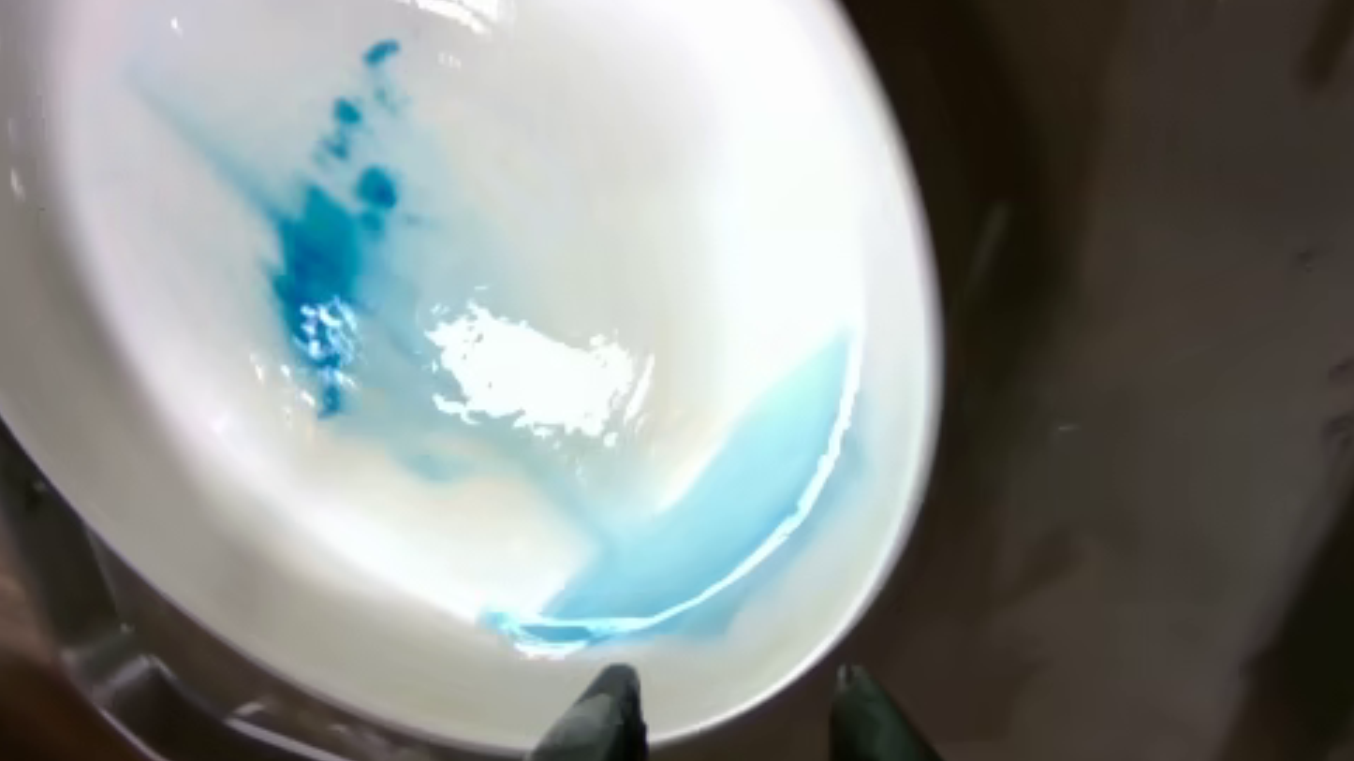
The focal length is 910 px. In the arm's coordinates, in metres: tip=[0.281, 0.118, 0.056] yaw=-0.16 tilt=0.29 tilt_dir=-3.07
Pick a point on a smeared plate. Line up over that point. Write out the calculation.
Smeared plate: pixel (411, 293)
Where the gripper would land: (841, 427)
Offset right in the picture ≈ -0.078 m
Offset up in the picture ≈ 0.012 m
Picture right, in the arm's axes = (cos(yaw), sin(yaw)) = (cos(-0.16), sin(-0.16)) = (0.987, -0.159)
Picture up, in the arm's axes = (-sin(yaw), cos(yaw)) = (0.159, 0.987)
Move = offset right * picture right + offset up * picture up = -0.078 * (0.987, -0.159) + 0.012 * (0.159, 0.987) = (-0.075, 0.024) m
Target = tip + move = (0.281, 0.118) + (-0.075, 0.024) = (0.206, 0.142) m
Length of the move = sqrt((-0.075)^2 + 0.024^2) = 0.079 m
Lined up already (within 0.02 m)? 0.079 >= 0.02, so no
